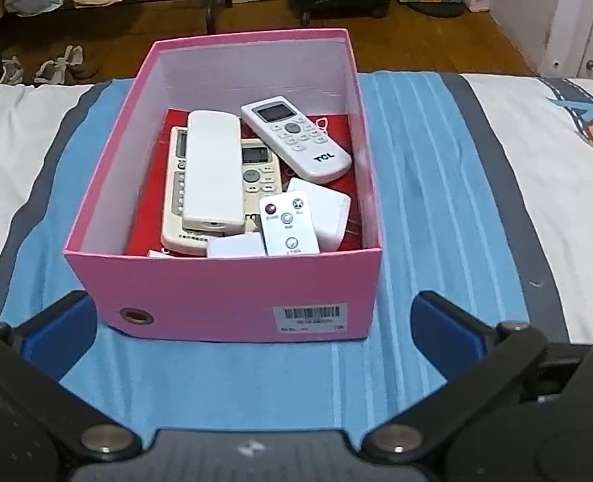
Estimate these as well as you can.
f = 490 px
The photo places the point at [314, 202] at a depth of 16.4 inches.
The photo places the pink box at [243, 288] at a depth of 12.6 inches.
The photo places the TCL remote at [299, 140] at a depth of 18.9 inches.
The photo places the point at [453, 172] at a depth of 19.2 inches.
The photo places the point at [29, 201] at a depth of 19.0 inches.
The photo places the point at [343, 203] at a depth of 16.6 inches.
